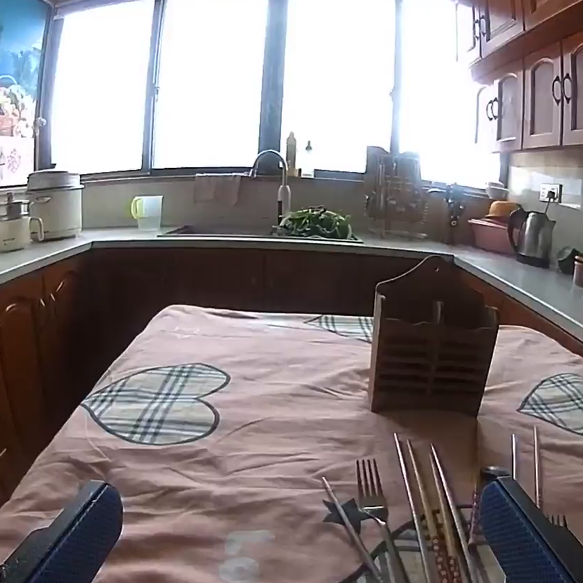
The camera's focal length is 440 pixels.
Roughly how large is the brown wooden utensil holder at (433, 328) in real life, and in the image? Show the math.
Actual size ~ 18.8 cm
Edges: (430, 409), (440, 257)
Apparent size = sqrt((440 - 430)**2 + (409 - 257)**2) = 152 px
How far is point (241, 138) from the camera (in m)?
2.07
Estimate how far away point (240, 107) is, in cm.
200.8
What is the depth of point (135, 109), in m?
1.98
